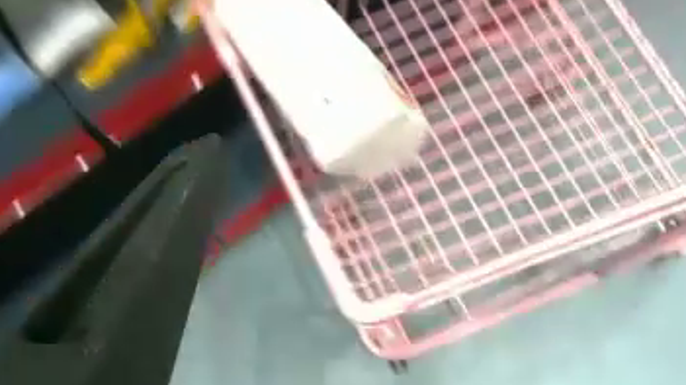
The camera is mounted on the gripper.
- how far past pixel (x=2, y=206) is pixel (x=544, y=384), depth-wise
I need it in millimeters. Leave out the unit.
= 342
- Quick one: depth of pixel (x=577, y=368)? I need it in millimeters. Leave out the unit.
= 1092
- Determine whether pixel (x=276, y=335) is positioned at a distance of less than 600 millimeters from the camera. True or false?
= false
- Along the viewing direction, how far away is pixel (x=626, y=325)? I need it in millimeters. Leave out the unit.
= 1098
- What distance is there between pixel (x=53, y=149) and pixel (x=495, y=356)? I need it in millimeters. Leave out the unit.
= 762
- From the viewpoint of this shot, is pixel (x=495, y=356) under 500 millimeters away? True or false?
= false
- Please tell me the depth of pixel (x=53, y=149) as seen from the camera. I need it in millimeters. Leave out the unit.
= 751
